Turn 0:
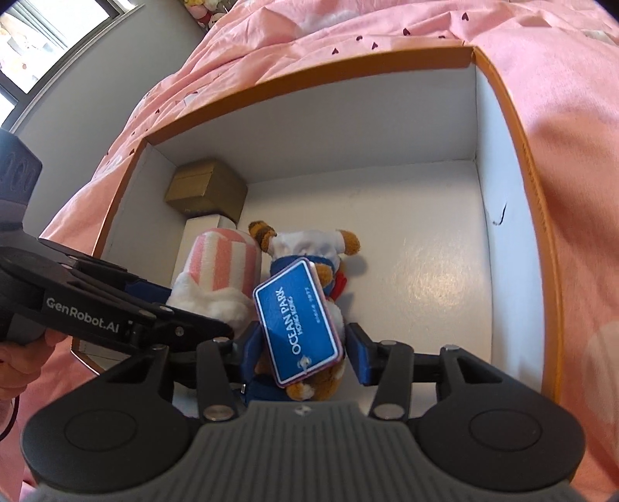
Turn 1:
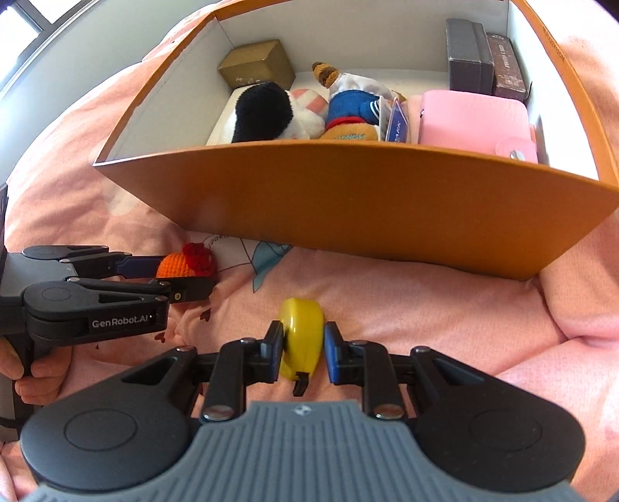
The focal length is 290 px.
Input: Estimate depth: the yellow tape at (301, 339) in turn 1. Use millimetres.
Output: Around 136 mm
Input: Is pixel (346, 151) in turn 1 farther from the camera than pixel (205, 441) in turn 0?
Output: Yes
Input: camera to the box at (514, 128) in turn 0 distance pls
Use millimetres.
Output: Around 99 mm
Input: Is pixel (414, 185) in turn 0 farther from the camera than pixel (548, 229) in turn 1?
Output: Yes
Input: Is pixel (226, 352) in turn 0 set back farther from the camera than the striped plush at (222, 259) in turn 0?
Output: No
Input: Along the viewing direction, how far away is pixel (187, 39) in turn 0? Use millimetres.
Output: Around 1394 mm
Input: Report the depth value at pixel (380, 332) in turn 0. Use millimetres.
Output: Around 199 mm
